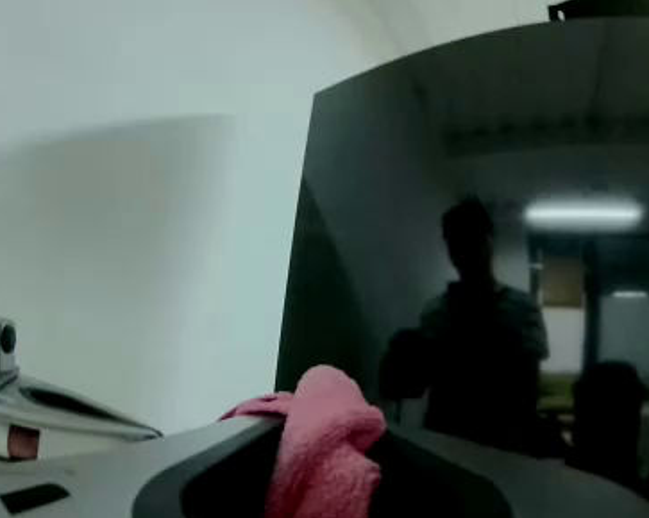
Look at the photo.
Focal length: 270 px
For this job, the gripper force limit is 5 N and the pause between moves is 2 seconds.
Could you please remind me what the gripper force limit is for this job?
The gripper force limit is 5 N.

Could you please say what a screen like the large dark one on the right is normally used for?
Displaying images or video.

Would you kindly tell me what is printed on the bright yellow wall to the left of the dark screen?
The wall is whitish and plain, not yellow.

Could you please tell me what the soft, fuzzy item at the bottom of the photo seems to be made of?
It seems to be made of a fluffy, towel-like fabric.

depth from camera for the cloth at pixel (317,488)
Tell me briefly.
Approximately 0.073 meters.

